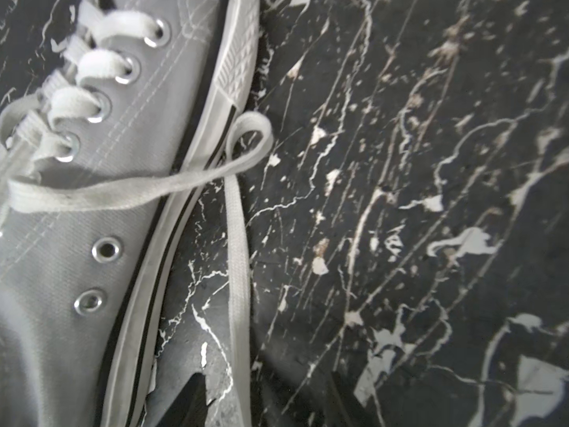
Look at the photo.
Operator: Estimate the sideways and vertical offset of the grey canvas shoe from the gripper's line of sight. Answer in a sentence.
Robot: Lining up the fingers on the grey canvas shoe means moving them 0.068 m to the left and 0.051 m up.
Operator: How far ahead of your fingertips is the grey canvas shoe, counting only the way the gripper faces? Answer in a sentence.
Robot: The grey canvas shoe lies ahead of the gripper tips, along the gripper axis, by 0.015 m.
